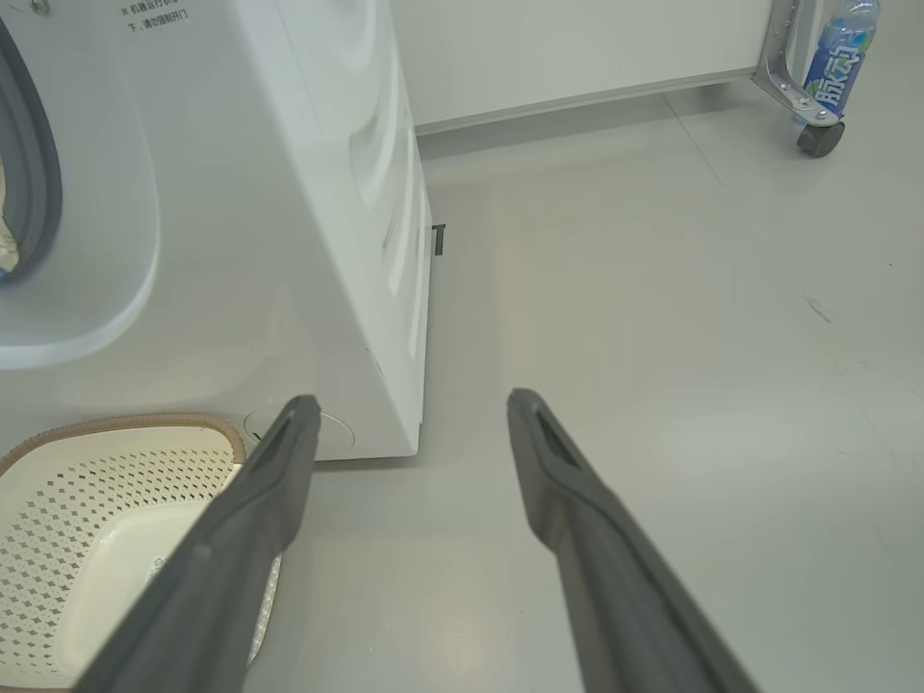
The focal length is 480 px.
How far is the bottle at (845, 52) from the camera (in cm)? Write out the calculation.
Actual span ≈ 6.9 cm
Opposite edges: (819, 42), (864, 60)
Apparent span = √((864 - 819)² + (60 - 42)²) = 48 px
Depth = focal length · actual span / apparent span = 480 · 6.9 / 48 = 69.0 cm
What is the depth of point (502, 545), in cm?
43.9
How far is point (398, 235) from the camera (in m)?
0.493
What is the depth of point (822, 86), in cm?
72.0
